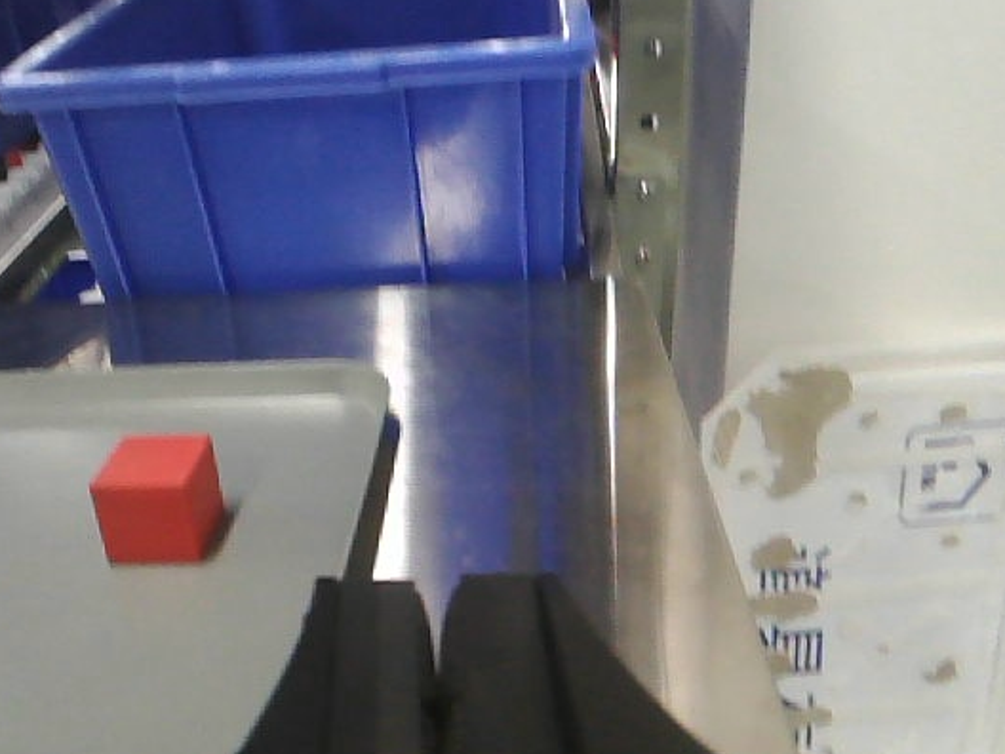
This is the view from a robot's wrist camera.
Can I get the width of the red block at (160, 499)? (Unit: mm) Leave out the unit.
48
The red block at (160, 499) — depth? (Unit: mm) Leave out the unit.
339
